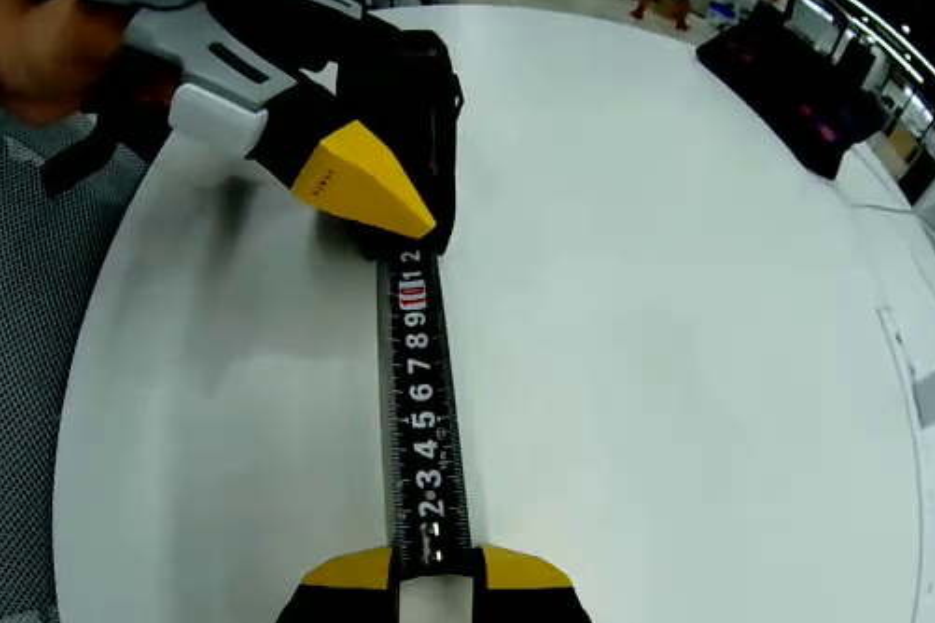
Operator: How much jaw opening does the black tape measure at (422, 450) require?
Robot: I'd estimate 2.3 centimeters.
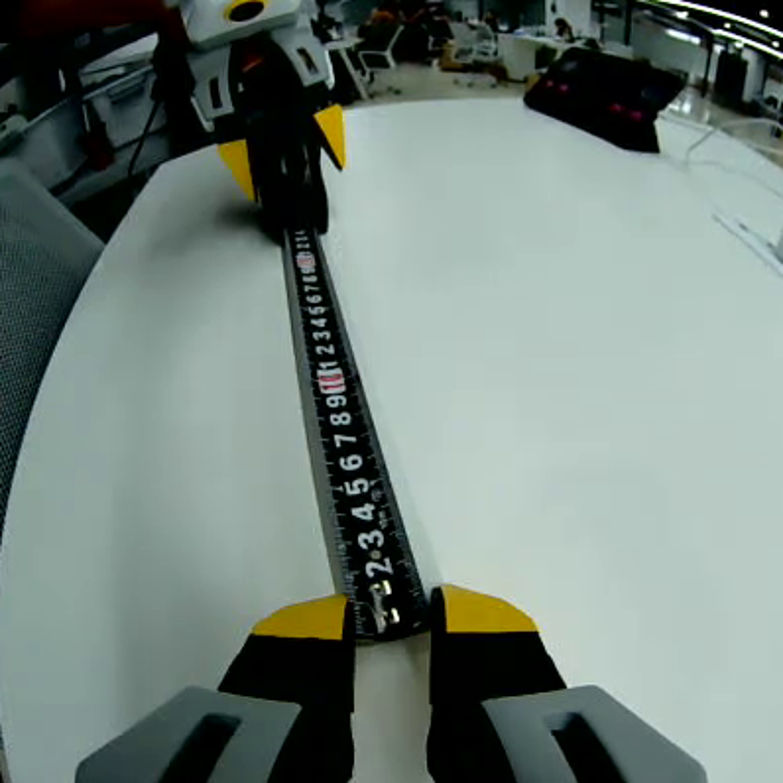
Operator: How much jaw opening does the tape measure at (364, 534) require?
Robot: I'd estimate 2.5 centimeters.
